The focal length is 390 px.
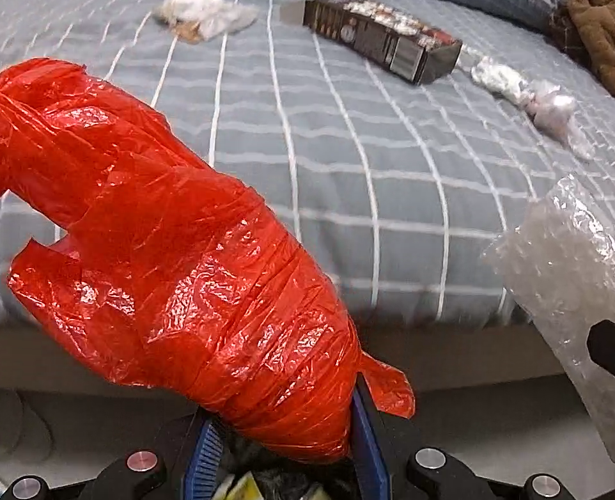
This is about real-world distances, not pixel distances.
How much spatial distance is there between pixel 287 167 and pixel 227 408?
0.172 metres

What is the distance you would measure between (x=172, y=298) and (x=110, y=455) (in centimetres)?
63.2

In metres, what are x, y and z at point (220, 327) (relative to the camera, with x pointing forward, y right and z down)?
(0.087, -0.020, 0.018)

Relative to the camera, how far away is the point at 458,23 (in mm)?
666

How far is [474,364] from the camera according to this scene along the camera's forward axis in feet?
1.268

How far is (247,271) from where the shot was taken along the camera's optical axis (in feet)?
0.315

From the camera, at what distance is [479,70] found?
40.5cm

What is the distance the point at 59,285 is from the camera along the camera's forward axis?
0.289ft

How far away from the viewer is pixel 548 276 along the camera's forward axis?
0.462 feet

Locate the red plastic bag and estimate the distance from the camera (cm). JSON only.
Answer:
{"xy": [173, 284], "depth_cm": 9.0}

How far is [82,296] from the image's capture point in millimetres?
88

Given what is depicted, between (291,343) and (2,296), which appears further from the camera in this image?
(2,296)

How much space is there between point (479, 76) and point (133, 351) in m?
0.469

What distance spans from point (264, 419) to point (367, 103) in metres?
0.284

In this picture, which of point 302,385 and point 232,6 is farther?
point 232,6

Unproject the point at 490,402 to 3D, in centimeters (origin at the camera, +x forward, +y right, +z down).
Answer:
(70.9, 38.6, 30.4)

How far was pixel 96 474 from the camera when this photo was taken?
51.1 centimetres
